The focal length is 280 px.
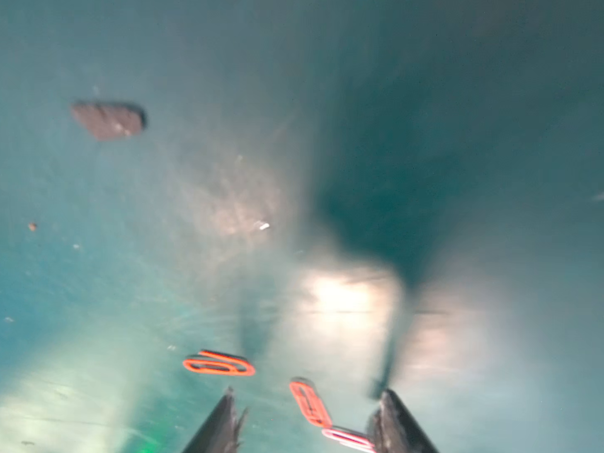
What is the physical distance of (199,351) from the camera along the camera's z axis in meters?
0.111

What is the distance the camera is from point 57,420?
7.17 inches

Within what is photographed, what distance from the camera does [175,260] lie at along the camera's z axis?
8.9cm

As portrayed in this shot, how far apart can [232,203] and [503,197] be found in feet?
0.212

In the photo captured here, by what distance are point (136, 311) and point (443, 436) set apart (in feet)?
0.422

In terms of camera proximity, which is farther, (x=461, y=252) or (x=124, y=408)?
(x=124, y=408)

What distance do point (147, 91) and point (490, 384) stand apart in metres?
0.126

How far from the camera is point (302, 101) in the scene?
0.198 feet

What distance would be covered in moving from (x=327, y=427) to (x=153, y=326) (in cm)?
8.5

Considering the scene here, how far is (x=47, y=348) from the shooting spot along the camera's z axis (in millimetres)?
136

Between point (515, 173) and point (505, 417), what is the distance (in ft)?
0.280

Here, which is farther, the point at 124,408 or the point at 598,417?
the point at 124,408

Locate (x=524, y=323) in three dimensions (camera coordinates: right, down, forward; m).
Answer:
(0.061, 0.025, 0.074)

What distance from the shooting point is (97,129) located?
0.242ft

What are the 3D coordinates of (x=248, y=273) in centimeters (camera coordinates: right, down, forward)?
(-1.6, 1.4, 8.6)

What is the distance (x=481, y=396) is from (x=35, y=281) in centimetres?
17.1

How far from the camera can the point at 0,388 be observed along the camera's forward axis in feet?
0.572

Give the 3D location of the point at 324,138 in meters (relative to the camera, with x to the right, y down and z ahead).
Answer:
(0.005, -0.018, 0.063)

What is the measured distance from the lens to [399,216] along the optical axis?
0.222 feet

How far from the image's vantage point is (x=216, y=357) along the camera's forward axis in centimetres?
11.0

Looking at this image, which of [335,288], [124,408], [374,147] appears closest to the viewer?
[374,147]

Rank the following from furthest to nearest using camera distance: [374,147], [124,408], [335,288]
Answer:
[124,408] > [335,288] > [374,147]

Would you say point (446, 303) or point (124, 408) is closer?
point (446, 303)
